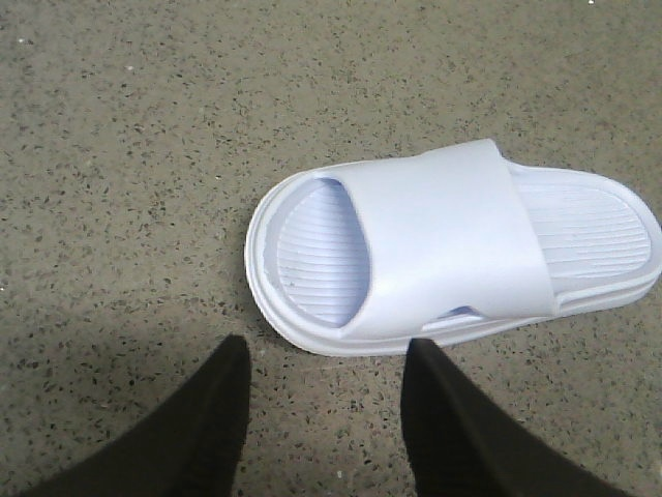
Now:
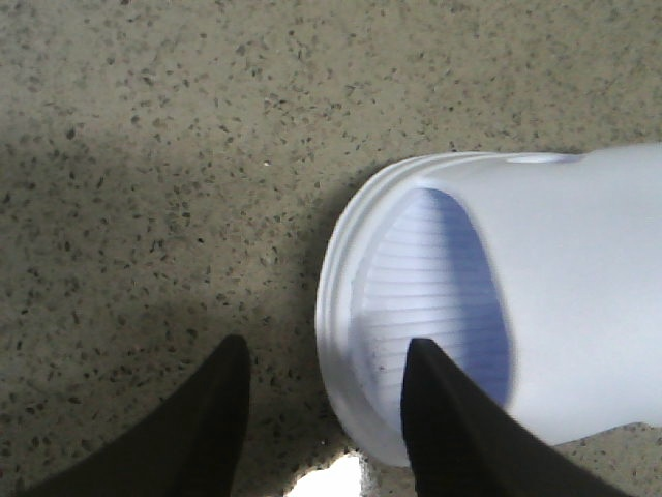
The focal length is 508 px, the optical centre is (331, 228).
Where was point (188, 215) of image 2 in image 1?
[164, 209]
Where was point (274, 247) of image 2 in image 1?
[224, 228]
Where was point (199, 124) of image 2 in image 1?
[172, 155]
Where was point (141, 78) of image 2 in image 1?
[133, 129]
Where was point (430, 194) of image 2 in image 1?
[327, 185]
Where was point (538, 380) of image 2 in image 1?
[391, 278]
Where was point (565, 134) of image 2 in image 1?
hidden
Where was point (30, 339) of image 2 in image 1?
[59, 282]
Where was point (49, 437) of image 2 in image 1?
[70, 342]
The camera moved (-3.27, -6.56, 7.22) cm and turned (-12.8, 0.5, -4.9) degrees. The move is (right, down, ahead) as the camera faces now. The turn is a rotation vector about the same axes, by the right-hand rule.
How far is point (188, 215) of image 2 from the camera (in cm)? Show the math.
In image 1: (164, 209)
Lens distortion: small
Corrected for the turn = (164, 209) rotated by (12.8, -0.5, 4.9) degrees = (160, 77)
Parallax in y = 77 - 215 = -138 px
Pixels from centre = 77 - 228 = -151 px
Depth = (focal length * move down - pixels from centre * move ahead) / parallax = (508 * (-6.56) - (-151) * 7.22) / (-138) = (-3332.48 - (-1090.22)) / (-138) = -2242.26 / (-138) = 16.2 cm
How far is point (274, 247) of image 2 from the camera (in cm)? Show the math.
In image 1: (224, 228)
Lens distortion: small
Corrected for the turn = (224, 228) rotated by (12.8, -0.5, 4.9) degrees = (222, 103)
Parallax in y = 103 - 247 = -144 px
Pixels from centre = 103 - 228 = -125 px
Depth = (focal length * move down - pixels from centre * move ahead) / parallax = (508 * (-6.56) - (-125) * 7.22) / (-144) = (-3332.48 - (-902.5)) / (-144) = -2429.98 / (-144) = 16.9 cm
